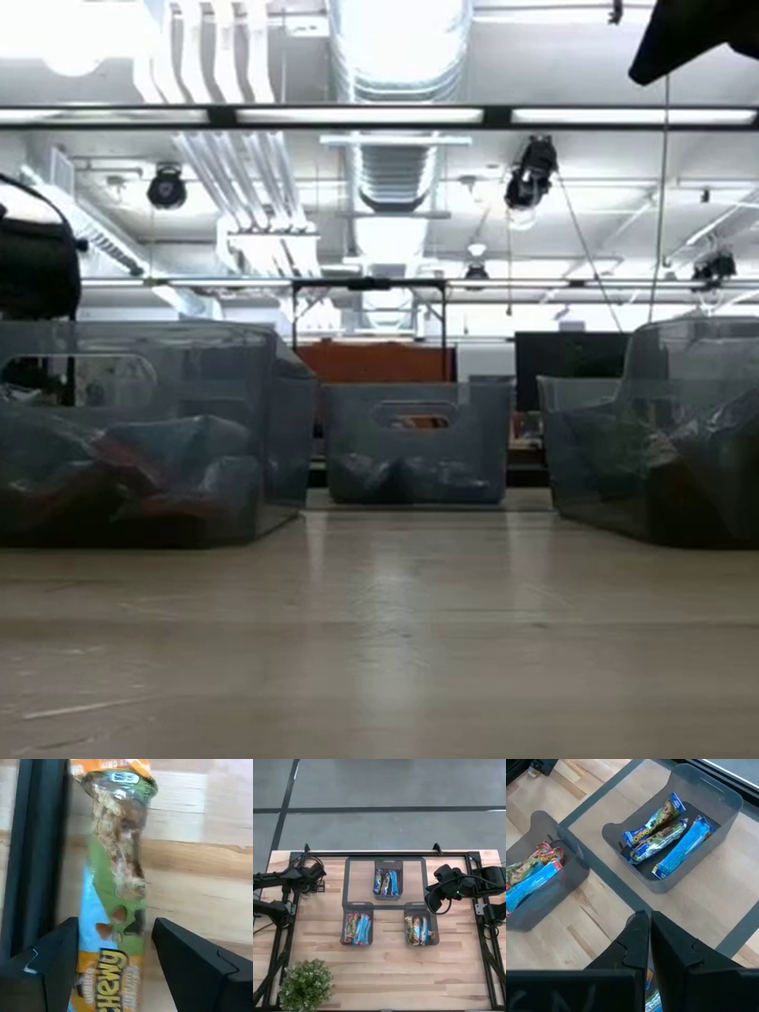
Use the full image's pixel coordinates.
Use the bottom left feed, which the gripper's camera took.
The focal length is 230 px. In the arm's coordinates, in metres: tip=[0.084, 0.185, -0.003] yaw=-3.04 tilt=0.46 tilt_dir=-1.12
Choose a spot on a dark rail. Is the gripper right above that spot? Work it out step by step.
Dark rail: pixel (35, 850)
Going straight down, the gripper lands at: (117, 927)
Offset right in the image ~ -0.038 m
Offset up in the image ~ 0.036 m
Image right, in the arm's axes = (cos(yaw), sin(yaw)) = (cos(-3.04), sin(-3.04)) = (-0.995, -0.101)
Image up, in the arm's axes = (-sin(yaw), cos(yaw)) = (0.101, -0.995)
Move = offset right * image right + offset up * image up = -0.038 * (-0.995, -0.101) + 0.036 * (0.101, -0.995) = (0.041, -0.032) m
Target = tip + move = (0.084, 0.185) + (0.041, -0.032) = (0.125, 0.153) m
Length of the move = sqrt(0.041**2 + (-0.032)**2) = 0.052 m
Lined up (within 0.02 m)? 0.052 >= 0.02, so no
